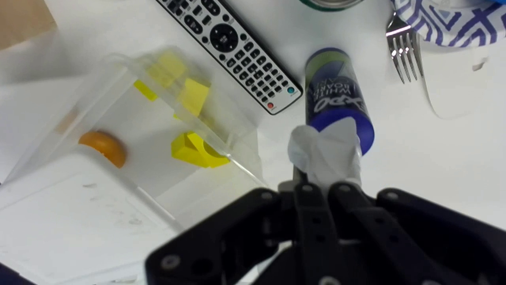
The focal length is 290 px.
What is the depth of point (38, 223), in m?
0.368
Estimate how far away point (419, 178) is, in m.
0.398
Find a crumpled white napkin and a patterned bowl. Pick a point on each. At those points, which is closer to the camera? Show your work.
Crumpled white napkin: pixel (332, 152), depth: about 15.6 cm
Patterned bowl: pixel (466, 23), depth: about 26.0 cm
Depths: 15.6 < 26.0
Closer to the camera: crumpled white napkin
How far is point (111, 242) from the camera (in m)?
0.377
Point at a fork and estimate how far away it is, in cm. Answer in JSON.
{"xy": [403, 47], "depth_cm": 29.3}
